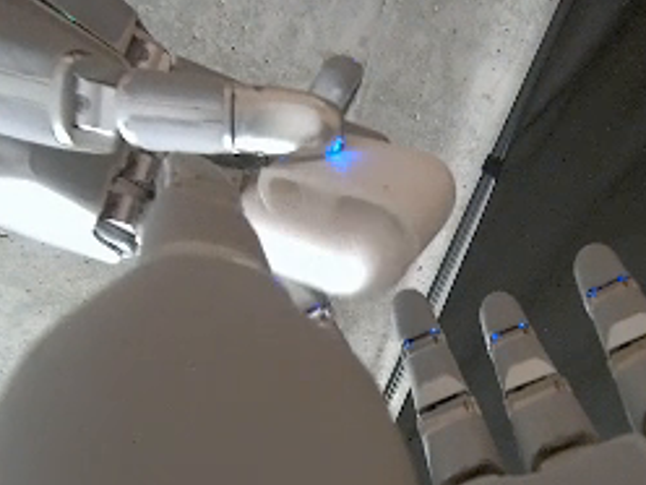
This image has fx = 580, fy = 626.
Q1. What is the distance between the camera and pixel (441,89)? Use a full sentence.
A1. The distance between the lens and pixel (441,89) is 831 mm.

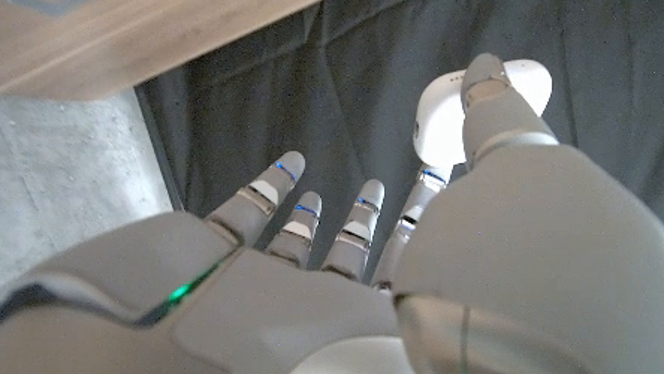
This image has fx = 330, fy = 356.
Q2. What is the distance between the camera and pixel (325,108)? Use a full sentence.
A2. The distance between the lens and pixel (325,108) is 619 mm.

